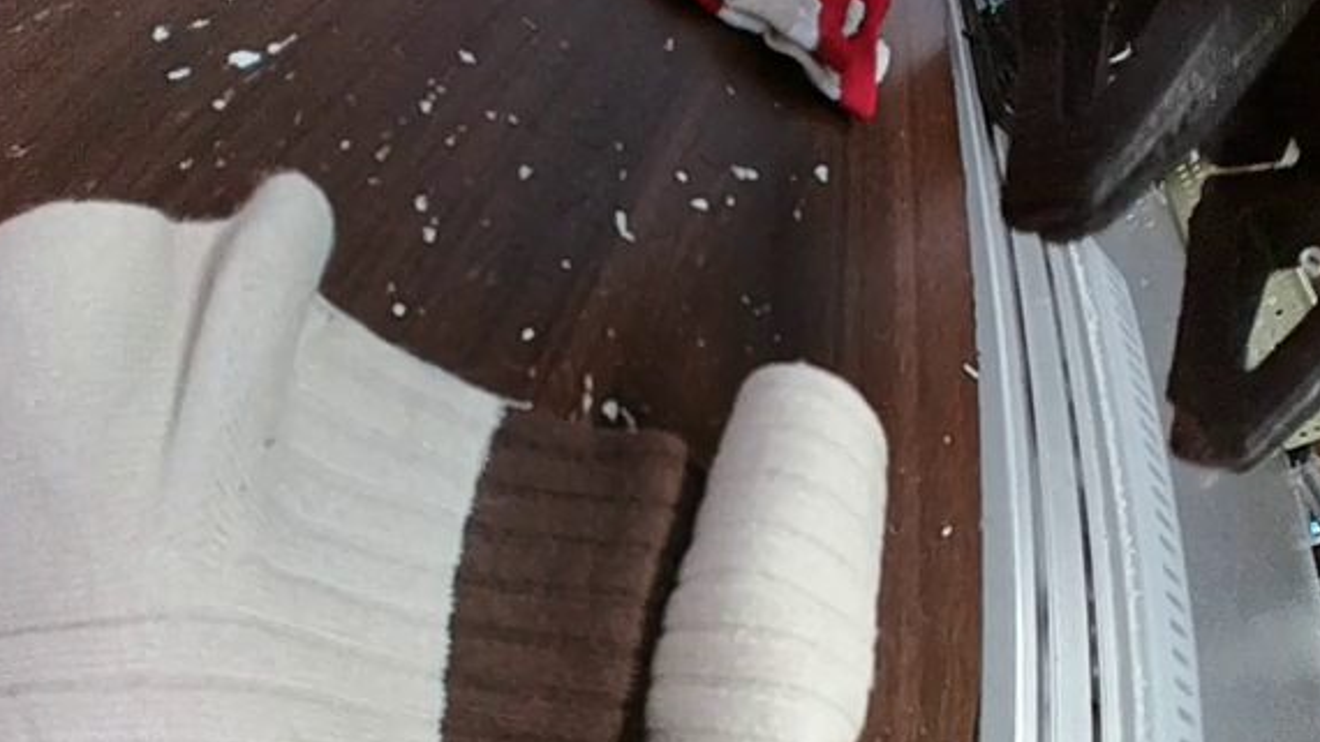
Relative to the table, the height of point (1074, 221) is 7 cm.
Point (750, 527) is 3 cm above the table.
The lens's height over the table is 10 cm.
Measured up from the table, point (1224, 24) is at 10 cm.
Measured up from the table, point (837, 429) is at 3 cm.
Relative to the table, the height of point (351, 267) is 0 cm.
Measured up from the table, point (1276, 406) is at 8 cm.
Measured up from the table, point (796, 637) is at 3 cm.
